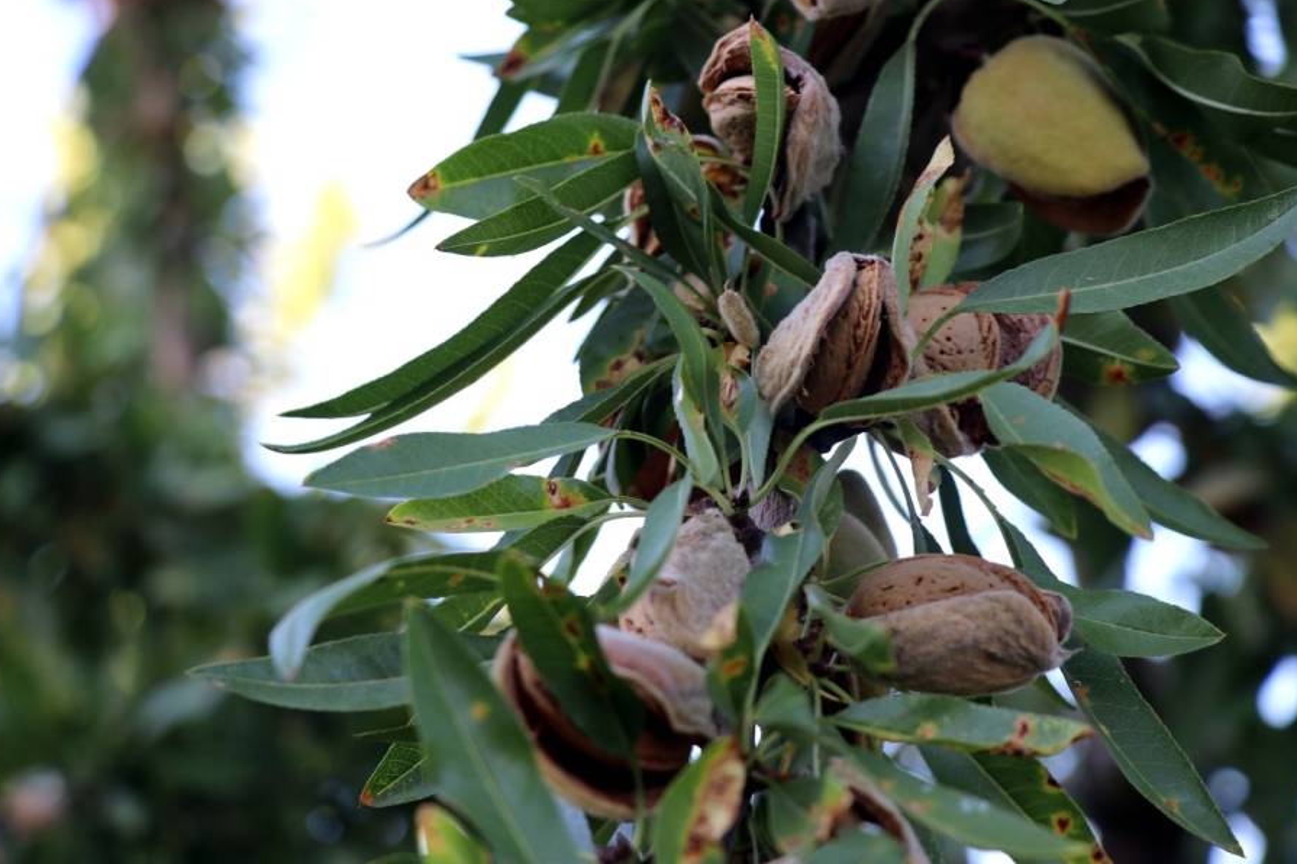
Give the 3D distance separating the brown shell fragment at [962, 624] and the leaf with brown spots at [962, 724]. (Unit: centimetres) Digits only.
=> 2.1
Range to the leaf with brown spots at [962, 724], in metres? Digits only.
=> 0.423
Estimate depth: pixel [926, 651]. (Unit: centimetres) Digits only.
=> 43.8
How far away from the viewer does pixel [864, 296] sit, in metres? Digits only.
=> 0.459
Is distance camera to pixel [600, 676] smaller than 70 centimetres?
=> yep
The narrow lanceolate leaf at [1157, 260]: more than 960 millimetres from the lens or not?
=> nope
